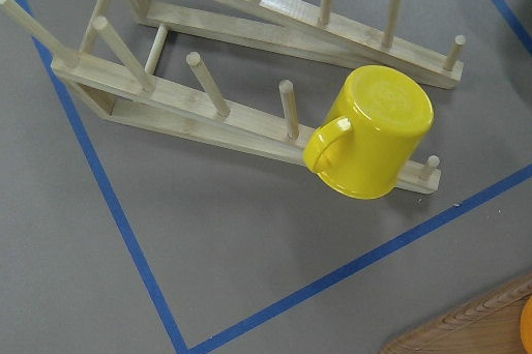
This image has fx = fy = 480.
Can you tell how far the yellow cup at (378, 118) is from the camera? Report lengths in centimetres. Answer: Approx. 31 cm.
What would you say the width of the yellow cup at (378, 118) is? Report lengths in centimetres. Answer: Approx. 6 cm.
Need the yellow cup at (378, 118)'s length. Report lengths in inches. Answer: Approx. 4 in.
